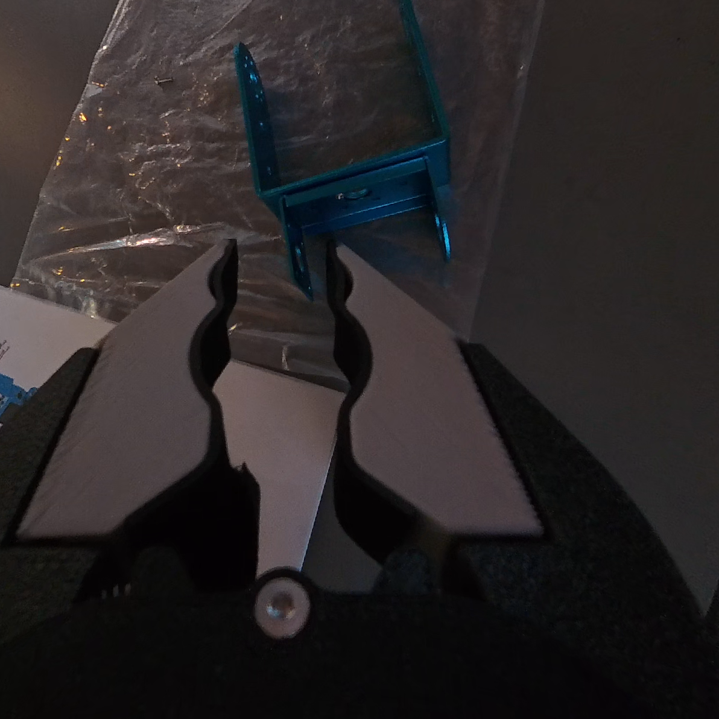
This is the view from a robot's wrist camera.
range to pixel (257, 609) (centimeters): 5.5
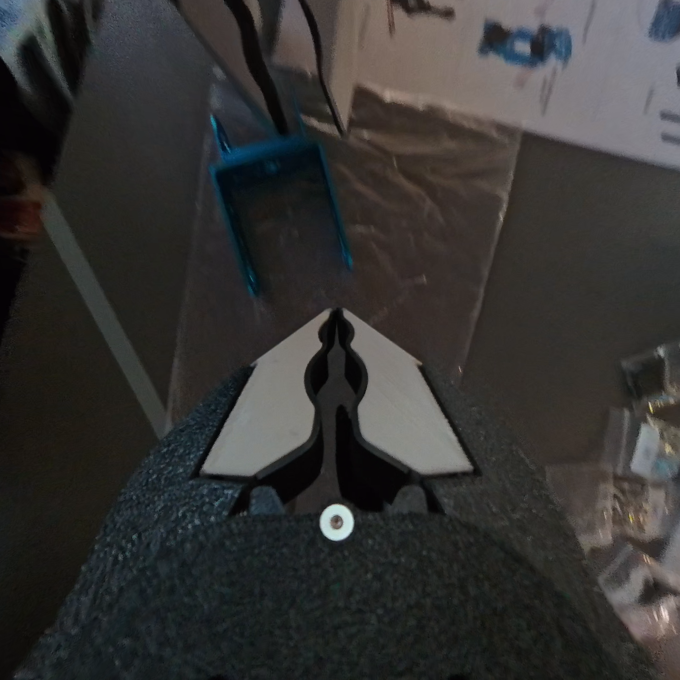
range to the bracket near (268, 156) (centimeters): 14.1
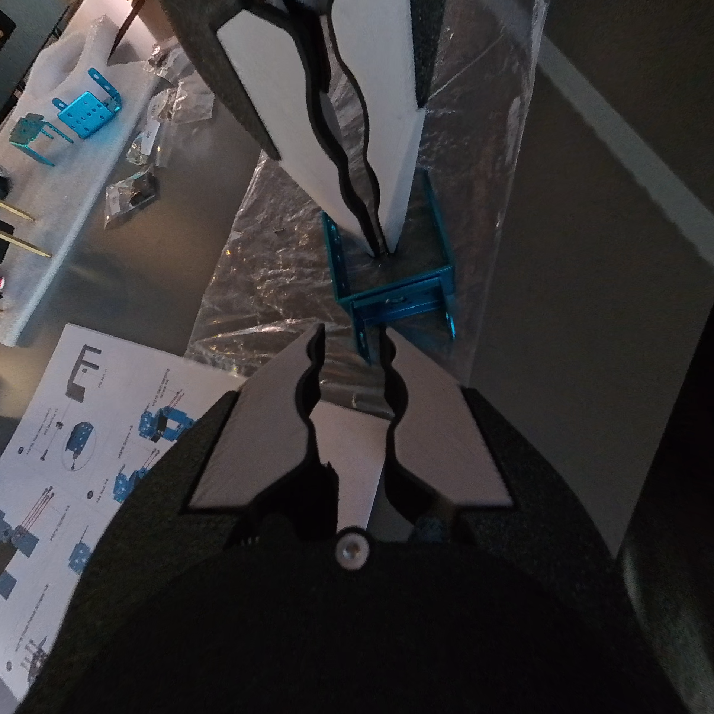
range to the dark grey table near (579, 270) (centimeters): 13.5
